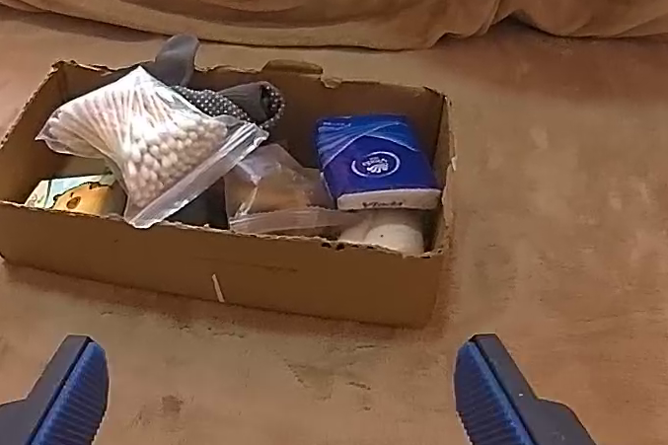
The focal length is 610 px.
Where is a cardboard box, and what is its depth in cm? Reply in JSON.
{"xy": [270, 272], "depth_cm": 28.9}
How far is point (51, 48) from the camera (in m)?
0.539
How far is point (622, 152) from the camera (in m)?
0.387
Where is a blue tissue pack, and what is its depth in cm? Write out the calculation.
Location: (369, 156)
Opposite edges: (320, 162), (429, 161)
Span in pixels = sqrt((429 - 320)**2 + (162 - 161)**2) = 109 px
Actual span ~ 5.8 cm
Depth = focal length * actual span / span in pixels = 610 * 5.8 / 109 = 32.5 cm
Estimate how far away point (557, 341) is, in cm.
29.0
